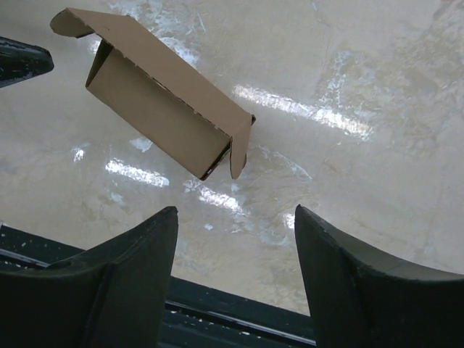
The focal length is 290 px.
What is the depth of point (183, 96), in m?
0.16
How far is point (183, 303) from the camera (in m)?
0.34
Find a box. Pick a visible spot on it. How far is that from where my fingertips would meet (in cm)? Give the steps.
Where the fingertips would meet: pixel (235, 212), depth ≈ 14.9 cm
Box: pixel (139, 83), depth ≈ 20.0 cm
Forward = object depth − fingertip depth = 20.0 − 14.9 = 5.1 cm
Right of the fingertips ≈ -6.8 cm
Down from the fingertips ≈ -8.5 cm
Straight-line distance = √(forward² + right² + down²) = √(5.1² + (-6.8)² + (-8.5)²) = 12.0 cm
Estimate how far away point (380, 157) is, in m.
0.30
